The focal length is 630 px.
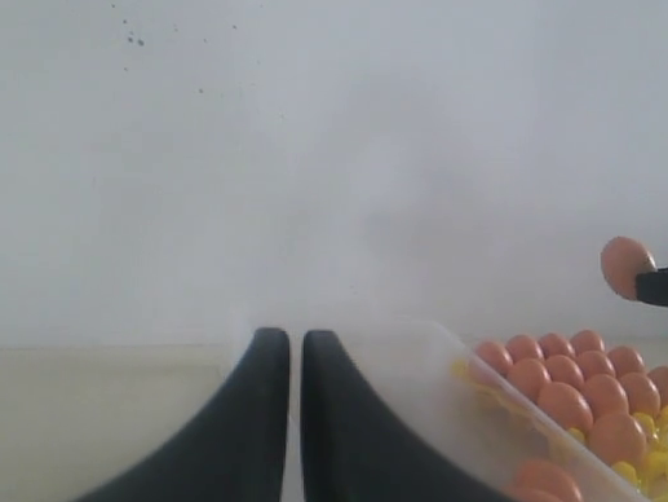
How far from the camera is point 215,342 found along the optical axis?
68.2 cm

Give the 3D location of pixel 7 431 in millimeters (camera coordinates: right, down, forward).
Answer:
(-261, 144, 507)

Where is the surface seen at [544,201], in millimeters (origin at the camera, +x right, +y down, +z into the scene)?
(239, -57, 737)

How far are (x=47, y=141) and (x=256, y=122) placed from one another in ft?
0.629

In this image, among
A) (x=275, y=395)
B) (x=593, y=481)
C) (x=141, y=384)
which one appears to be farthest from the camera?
(x=141, y=384)

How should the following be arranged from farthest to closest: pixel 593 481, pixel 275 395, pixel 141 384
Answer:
pixel 141 384, pixel 593 481, pixel 275 395

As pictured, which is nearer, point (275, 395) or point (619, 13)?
point (275, 395)

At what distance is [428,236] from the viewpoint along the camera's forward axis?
27.97 inches

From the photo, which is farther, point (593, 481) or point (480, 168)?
point (480, 168)

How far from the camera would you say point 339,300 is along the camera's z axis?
0.707 meters

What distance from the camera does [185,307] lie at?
2.160 feet

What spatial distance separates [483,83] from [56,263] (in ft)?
1.529

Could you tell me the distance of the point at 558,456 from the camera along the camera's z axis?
460mm

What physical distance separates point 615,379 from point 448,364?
154mm

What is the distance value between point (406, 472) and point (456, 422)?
0.534m

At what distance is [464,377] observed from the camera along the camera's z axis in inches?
23.67

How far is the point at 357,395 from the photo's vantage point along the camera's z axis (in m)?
0.090

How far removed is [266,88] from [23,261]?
0.284 m

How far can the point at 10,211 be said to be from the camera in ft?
1.892

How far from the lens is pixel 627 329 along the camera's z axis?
84.0 centimetres

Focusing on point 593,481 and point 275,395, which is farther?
point 593,481

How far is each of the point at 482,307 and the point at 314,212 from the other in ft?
0.806

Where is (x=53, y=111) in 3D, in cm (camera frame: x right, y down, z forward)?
(-25.1, -12.4, 55.8)
